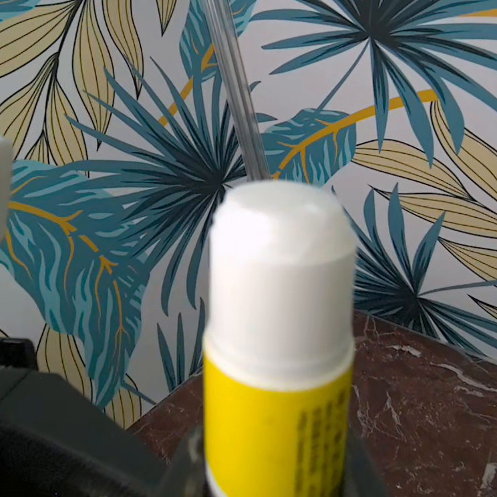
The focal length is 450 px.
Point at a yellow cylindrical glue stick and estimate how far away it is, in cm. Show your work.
Location: (281, 238)
Edge pixels: (204, 388), (349, 392)
Span in the image = sqrt((349 - 204)^2 + (392 - 388)^2) = 145 px
True span ≈ 2.3 cm
Depth = focal length * true span / span in the image = 450 * 2.3 / 145 = 7.1 cm
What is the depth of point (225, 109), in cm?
86.5
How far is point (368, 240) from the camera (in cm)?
78.7
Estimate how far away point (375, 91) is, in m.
0.667
